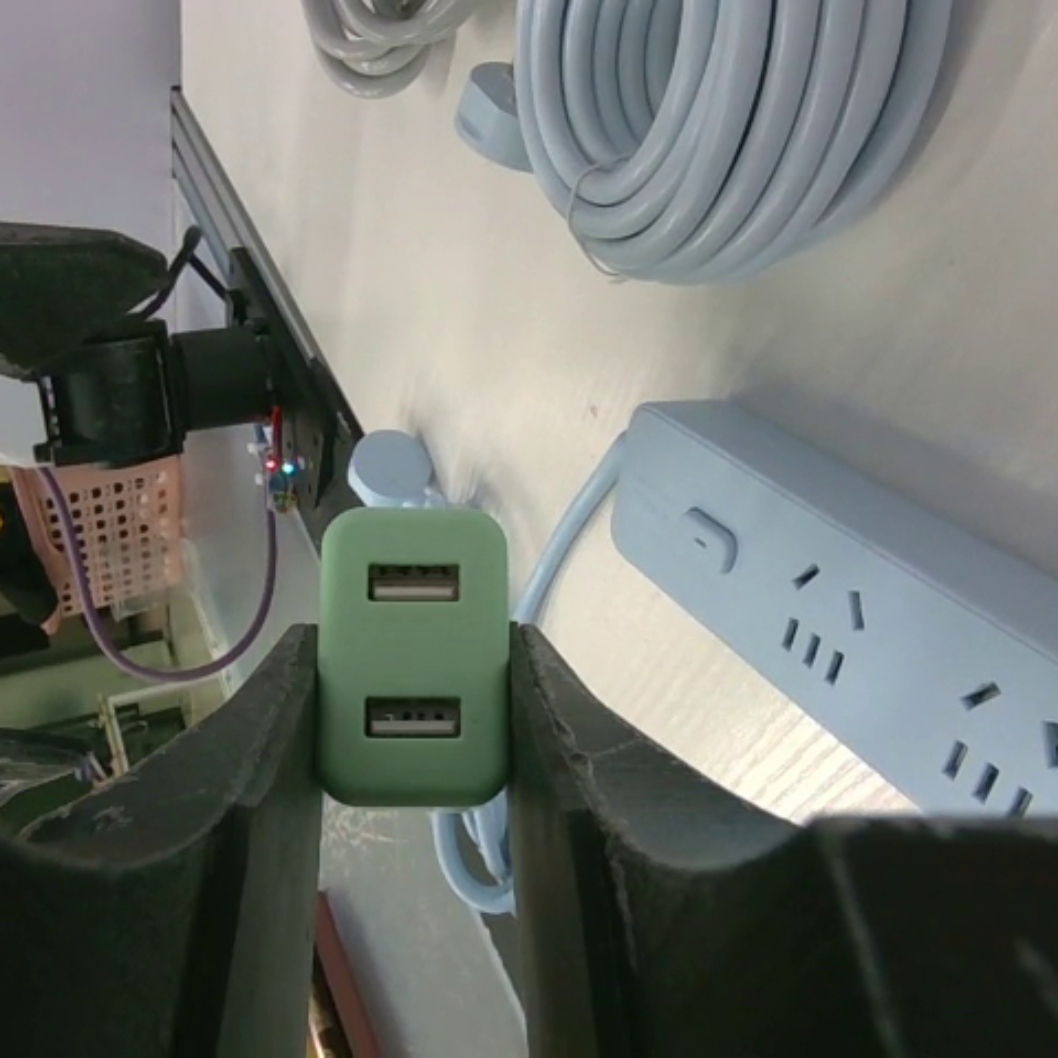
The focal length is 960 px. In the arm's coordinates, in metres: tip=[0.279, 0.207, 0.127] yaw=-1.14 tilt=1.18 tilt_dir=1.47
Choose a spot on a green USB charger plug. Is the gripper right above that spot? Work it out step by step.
Green USB charger plug: at (413, 560)
Where the gripper would land: (845, 536)
Error right in the image ≈ 0.013 m (as if seen from straight overhead; perspective puts the point's pixel left of the landing spot)
Error up in the image ≈ 0.021 m (as if seen from straight overhead; perspective puts the point's pixel below the landing spot)
Image right, in the arm's axes = (cos(yaw), sin(yaw)) = (cos(-1.14), sin(-1.14)) = (0.418, -0.909)
Image up, in the arm's axes = (-sin(yaw), cos(yaw)) = (0.909, 0.418)
Move = error right × image right + error up × image up = 0.013 × (0.418, -0.909) + 0.021 × (0.909, 0.418) = (0.025, -0.003) m
Target = tip + move = (0.279, 0.207) + (0.025, -0.003) = (0.304, 0.204) m
Distance to move = √(0.025² + (-0.003)²) = 0.025 m
Lined up (within 0.02 m)? 0.025 ≥ 0.02, so no
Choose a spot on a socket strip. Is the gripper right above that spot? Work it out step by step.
Socket strip: at (1023, 706)
Where the gripper would land: (845, 536)
Error right in the image ≈ 0.042 m
Error up in the image ≈ -0.015 m
Image right, in the arm's axes = (cos(yaw), sin(yaw)) = (cos(-1.14), sin(-1.14)) = (0.418, -0.909)
Image up, in the arm's axes = (-sin(yaw), cos(yaw)) = (0.909, 0.418)
Move = error right × image right + error up × image up = 0.042 × (0.418, -0.909) + (-0.015) × (0.909, 0.418) = (0.004, -0.044) m
Target = tip + move = (0.279, 0.207) + (0.004, -0.044) = (0.283, 0.163) m
Distance to move = √(0.004² + (-0.044)²) = 0.044 m
Lined up (within 0.02 m)? 0.044 ≥ 0.02, so no
